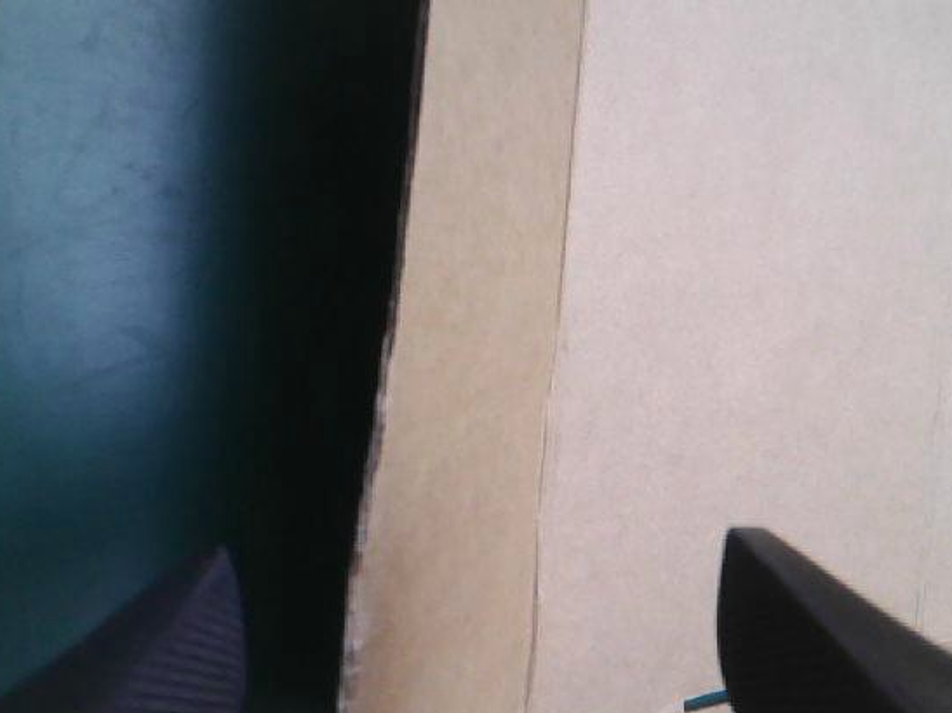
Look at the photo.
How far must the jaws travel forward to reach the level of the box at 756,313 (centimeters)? 16.1 cm
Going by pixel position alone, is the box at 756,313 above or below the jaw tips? above
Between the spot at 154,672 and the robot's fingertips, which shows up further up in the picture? the robot's fingertips
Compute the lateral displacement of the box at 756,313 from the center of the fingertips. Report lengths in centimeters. right: 9.1 cm
